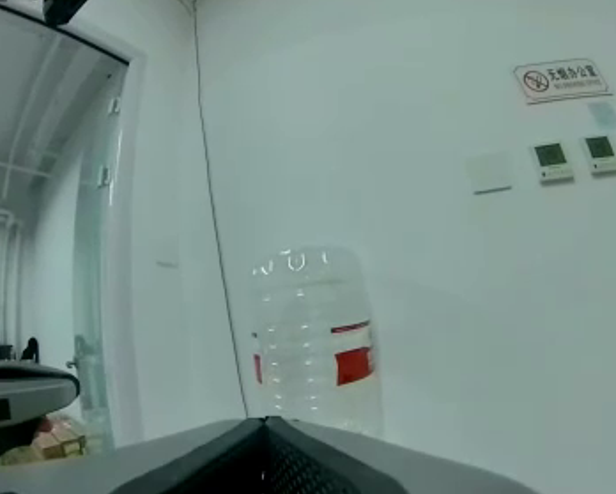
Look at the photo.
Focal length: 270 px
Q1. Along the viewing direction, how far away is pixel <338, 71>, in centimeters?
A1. 80.4 cm

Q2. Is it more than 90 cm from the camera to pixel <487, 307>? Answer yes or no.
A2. No

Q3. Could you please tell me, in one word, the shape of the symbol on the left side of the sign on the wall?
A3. Circle

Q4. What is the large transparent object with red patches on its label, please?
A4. A plastic water jug

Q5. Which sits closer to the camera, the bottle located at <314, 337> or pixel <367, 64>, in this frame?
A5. The bottle located at <314, 337>

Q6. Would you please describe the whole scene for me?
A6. The view looks toward a plain white indoor wall, with a large clear water jug standing in front of it and dark gripper parts at the bottom edge. A sign and small control panels are mounted on the wall at the upper right, and a thin cable runs down the wall. On the left, a doorway opens onto another area with a glass door and some items near the floor.

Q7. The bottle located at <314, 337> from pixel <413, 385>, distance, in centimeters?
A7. 31.3 cm

